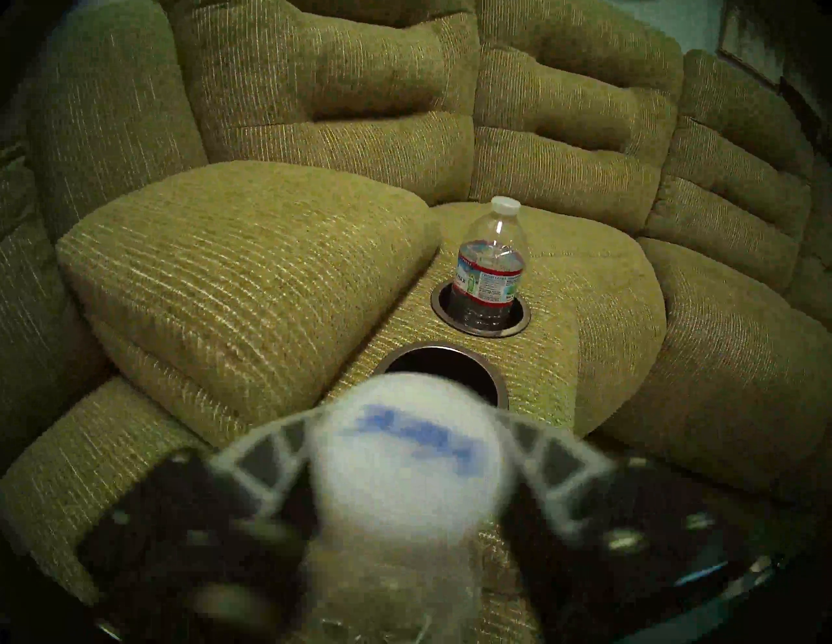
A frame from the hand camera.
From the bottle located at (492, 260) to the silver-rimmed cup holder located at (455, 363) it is ten centimetres.
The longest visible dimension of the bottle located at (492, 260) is thirteen centimetres.
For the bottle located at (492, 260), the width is six centimetres.
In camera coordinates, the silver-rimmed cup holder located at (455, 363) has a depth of twenty-eight centimetres.
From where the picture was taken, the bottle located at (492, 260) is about twenty-eight centimetres away.
